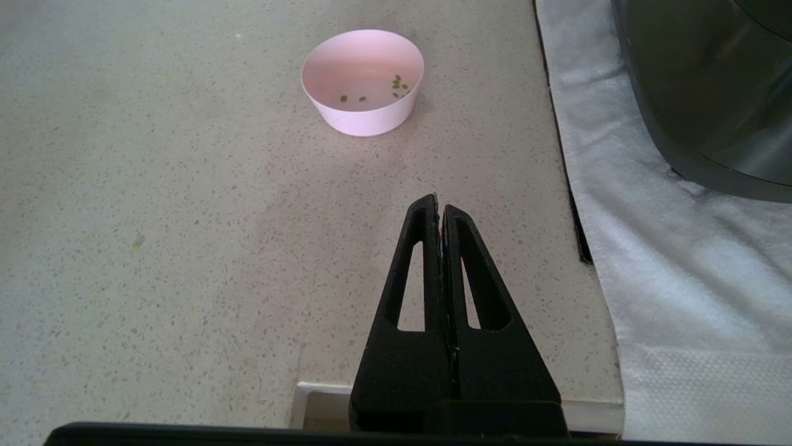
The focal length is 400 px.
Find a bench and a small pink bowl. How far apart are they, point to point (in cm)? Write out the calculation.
Bench: at (185, 216), depth ≈ 37.6 cm
Small pink bowl: at (365, 117), depth ≈ 37.7 cm
Gap across the image ≈ 19.2 cm
Depth gap = 37.7 - 37.6 = 0.1 cm
Total distance = √(gap across the image² + depth gap²) = √(19.2² + 0.1²) = 19.2 cm
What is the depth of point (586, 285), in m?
0.33
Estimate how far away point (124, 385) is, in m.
0.30
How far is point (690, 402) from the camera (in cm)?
27.6
